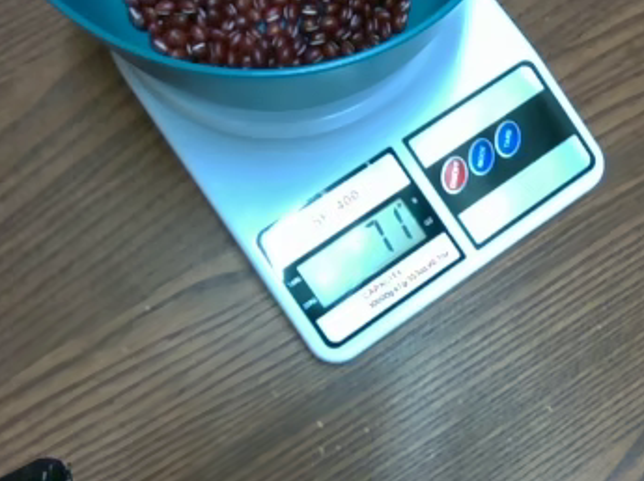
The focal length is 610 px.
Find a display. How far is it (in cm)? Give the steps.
Position in the image: (385, 233)
Edges: (310, 287), (413, 216)
Size in the image = sqrt((413 - 310)^2 + (287 - 216)^2) = 125 px
Actual size: about 5.1 cm
Depth = focal length * actual size / size in the image = 610 * 5.1 / 125 = 24.9 cm
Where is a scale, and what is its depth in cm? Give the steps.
Position in the image: (378, 189)
Edges: (221, 216), (510, 20)
Size in the image = sqrt((510 - 221)^2 + (216 - 20)^2) = 349 px
Actual size: about 15.0 cm
Depth = focal length * actual size / size in the image = 610 * 15.0 / 349 = 26.2 cm
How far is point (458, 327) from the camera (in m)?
0.26
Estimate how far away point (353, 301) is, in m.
0.24
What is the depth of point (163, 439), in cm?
24.7
